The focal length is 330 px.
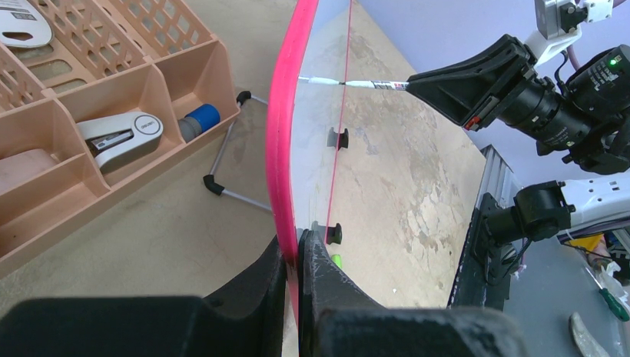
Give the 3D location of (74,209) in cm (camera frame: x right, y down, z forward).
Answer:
(-19.6, 2.5, 26.8)

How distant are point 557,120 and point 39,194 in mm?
496

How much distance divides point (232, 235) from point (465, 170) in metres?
0.571

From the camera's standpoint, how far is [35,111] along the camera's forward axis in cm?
21.7

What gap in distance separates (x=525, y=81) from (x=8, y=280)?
1.586 ft

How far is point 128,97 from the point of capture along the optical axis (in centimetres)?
28.4

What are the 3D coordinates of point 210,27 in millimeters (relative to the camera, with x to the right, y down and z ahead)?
(-145, -208, 457)

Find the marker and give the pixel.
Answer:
[356,83]

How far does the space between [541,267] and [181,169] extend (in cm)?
78.4

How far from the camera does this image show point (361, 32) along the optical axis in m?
0.716

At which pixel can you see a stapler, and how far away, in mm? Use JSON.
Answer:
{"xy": [119, 134], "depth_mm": 273}

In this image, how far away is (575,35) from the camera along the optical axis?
0.318 meters

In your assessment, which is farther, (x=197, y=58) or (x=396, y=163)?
(x=396, y=163)

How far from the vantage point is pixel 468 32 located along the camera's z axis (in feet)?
2.433

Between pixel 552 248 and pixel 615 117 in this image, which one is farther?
pixel 552 248

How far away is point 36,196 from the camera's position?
0.241m

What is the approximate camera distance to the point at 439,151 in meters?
0.691

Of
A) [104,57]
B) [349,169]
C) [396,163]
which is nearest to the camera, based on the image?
[104,57]

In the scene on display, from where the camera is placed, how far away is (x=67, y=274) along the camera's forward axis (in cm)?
25.4
